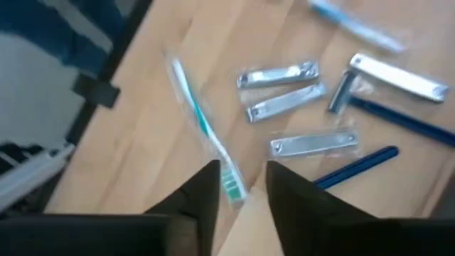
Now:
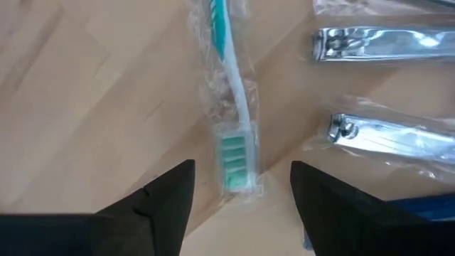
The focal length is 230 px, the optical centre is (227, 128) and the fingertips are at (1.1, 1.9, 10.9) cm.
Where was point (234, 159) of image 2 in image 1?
[229, 182]
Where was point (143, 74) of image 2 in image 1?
[175, 154]
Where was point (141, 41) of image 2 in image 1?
[171, 140]
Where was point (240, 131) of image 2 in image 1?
[229, 167]
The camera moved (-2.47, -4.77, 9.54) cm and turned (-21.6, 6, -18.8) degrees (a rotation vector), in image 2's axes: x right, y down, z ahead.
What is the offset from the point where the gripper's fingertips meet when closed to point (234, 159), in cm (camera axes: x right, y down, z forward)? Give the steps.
In image 1: (229, 182)
Lens distortion: small
With the camera's turn undone = (229, 182) rotated by (21.6, -6, 18.8) degrees = (202, 89)
Shift in y = 89 − 159 = -70 px
Pixels from centre = 89 − 128 = -39 px
Depth = (focal length × move down − pixels from centre × move ahead) ÷ shift = (230 × (-4.77) − (-39) × 9.54) ÷ (-70) = (-1097.1 − (-372.06)) ÷ (-70) = -725.04 ÷ (-70) = 10.4 cm
Right of the camera = (x − centre x) × depth ÷ focal length = (234 − 227) × 10.4 ÷ 230 = 0.3 cm
Down from the camera = (y − centre y) × depth ÷ focal length = (159 − 128) × 10.4 ÷ 230 = 1.4 cm
From the fingertips = (right, down, depth) − fingertips = (0.3, 1.4, 10.4) − (1.1, 1.9, 10.9) = (-0.8, -0.5, -0.5) cm
Between the fingers? yes
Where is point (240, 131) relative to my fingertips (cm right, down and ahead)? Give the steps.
In image 1: (229, 167)
Lens distortion: small
With the camera's turn undone = (229, 167) rotated by (21.6, -6, 18.8) degrees = (206, 75)
Shift in y = 75 − 131 = -56 px
Pixels from centre = 75 − 128 = -53 px
Depth = (focal length × move down − pixels from centre × move ahead) ÷ shift = (230 × (-4.77) − (-53) × 9.54) ÷ (-56) = (-1097.1 − (-505.62)) ÷ (-56) = -591.48 ÷ (-56) = 10.6 cm
Right of the camera = (x − centre x) × depth ÷ focal length = (240 − 227) × 10.6 ÷ 230 = 0.6 cm
Down from the camera = (y − centre y) × depth ÷ focal length = (131 − 128) × 10.6 ÷ 230 = 0.1 cm
From the fingertips = (right, down, depth) − fingertips = (0.6, 0.1, 10.6) − (1.1, 1.9, 10.9) = (-0.5, -1.8, -0.3) cm
Between the fingers? maybe
